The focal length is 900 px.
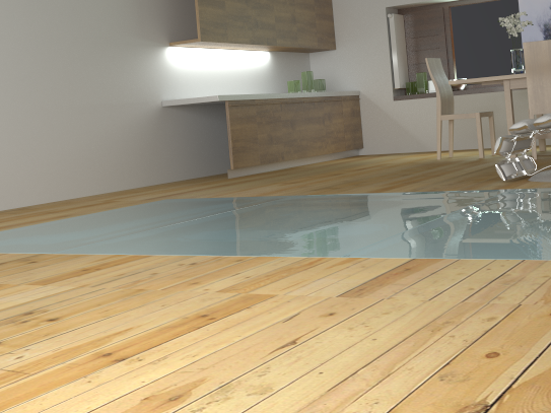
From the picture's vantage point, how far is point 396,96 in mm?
10987

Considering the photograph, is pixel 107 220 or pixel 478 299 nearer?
pixel 478 299

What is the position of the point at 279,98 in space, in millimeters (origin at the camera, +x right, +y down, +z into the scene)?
(44, -1130, 9432)

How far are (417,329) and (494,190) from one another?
3.44m

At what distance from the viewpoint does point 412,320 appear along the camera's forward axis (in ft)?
7.57

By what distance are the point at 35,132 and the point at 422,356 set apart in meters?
5.73

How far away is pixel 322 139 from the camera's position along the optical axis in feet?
33.7

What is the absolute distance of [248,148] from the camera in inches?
348

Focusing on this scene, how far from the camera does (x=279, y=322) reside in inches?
93.8

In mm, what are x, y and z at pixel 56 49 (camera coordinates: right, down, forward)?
(-1842, -1315, 7376)

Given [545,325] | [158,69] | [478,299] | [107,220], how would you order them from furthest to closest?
[158,69] → [107,220] → [478,299] → [545,325]

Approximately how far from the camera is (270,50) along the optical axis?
10.5 meters

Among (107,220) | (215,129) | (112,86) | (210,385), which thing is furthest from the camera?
(215,129)

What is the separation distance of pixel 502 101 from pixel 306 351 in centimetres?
882

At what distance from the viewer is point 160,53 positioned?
8.67 m

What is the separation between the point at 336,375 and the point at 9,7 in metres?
5.83

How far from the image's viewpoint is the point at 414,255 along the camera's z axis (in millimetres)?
3301

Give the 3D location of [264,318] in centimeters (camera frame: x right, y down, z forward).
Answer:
(-3, 29, 244)

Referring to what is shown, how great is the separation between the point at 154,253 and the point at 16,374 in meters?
1.82

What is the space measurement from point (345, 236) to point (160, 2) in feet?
17.8

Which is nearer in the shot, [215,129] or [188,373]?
[188,373]

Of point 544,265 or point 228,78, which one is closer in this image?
point 544,265

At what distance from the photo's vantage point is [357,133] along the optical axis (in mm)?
11137
